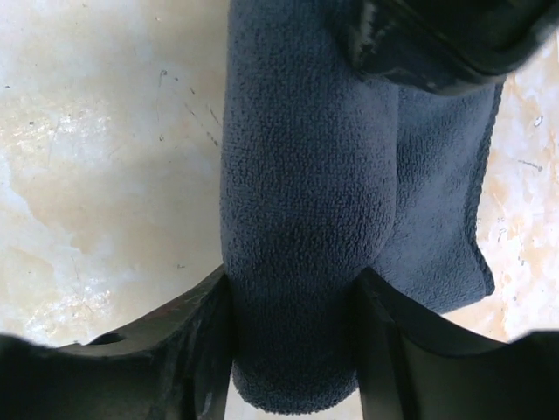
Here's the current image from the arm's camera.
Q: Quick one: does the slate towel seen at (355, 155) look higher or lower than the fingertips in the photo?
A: Higher.
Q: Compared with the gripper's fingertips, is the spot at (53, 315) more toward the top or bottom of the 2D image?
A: Bottom.
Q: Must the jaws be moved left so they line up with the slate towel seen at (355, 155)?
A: Nope.
